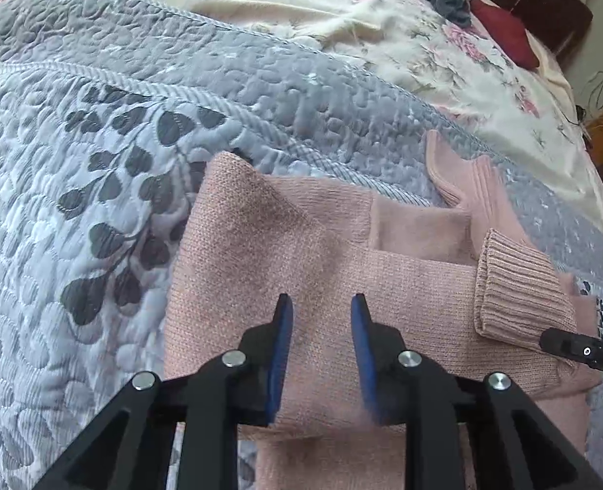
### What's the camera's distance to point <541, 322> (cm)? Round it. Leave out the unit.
15

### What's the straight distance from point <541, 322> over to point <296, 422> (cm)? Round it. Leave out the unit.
17

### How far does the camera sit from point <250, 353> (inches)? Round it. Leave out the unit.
3

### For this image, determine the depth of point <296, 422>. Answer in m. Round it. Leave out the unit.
0.12

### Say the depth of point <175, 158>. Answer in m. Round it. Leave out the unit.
0.17

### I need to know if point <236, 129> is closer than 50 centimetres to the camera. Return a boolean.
true

